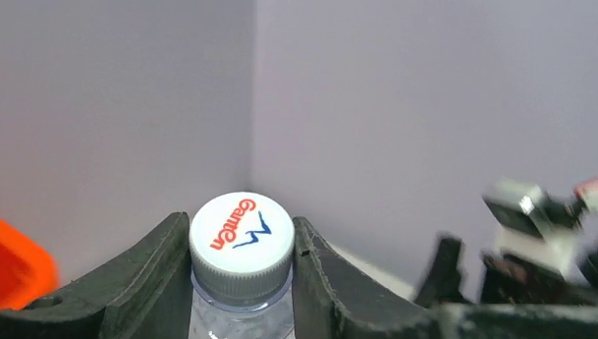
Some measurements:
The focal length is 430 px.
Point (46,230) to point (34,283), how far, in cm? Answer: around 48.1 centimetres
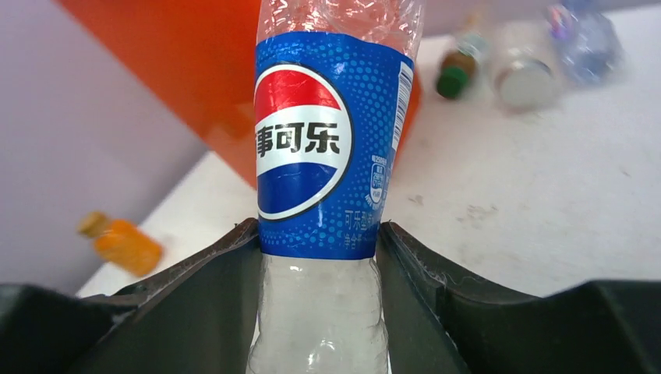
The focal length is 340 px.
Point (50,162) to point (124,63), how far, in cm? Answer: around 33.6 centimetres
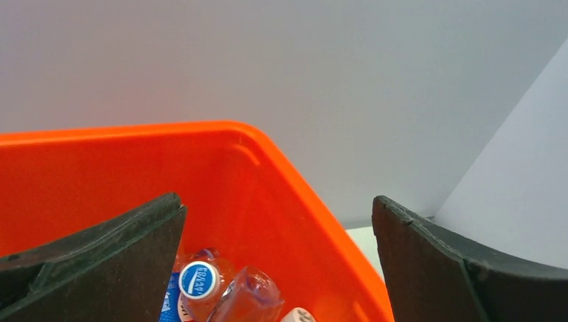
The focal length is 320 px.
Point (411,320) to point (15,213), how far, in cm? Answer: around 34.6 centimetres
